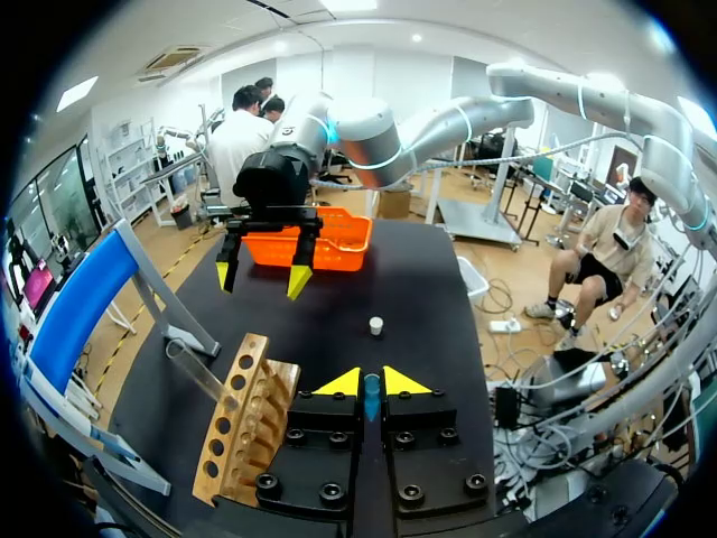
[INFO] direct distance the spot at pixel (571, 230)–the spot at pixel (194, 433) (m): 4.26
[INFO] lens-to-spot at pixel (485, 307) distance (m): 1.47
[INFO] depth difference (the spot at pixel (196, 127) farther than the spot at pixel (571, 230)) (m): 0.79
